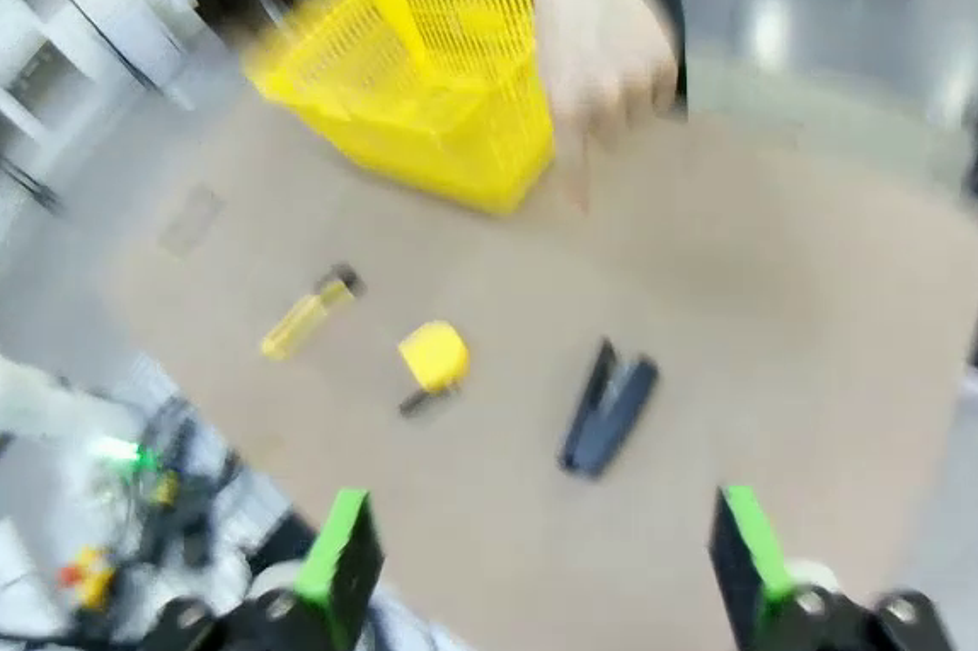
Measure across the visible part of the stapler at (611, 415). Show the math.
Real size ≈ 4.9 cm
Edge pixels: (579, 403), (633, 424)
Apparent size = √((633 − 579)² + (424 − 403)²) = 58 px
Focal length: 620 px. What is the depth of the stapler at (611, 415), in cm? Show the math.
Depth = focal length × real size ÷ apparent size = 620 × 4.9 ÷ 58 = 52.4 cm
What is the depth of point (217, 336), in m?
0.733
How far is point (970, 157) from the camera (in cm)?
153.9
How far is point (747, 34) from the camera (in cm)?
197.9
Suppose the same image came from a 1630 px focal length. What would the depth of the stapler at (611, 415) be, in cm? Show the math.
Depth = focal length × real size ÷ apparent size = 1630 × 4.9 ÷ 58 = 137.7 cm
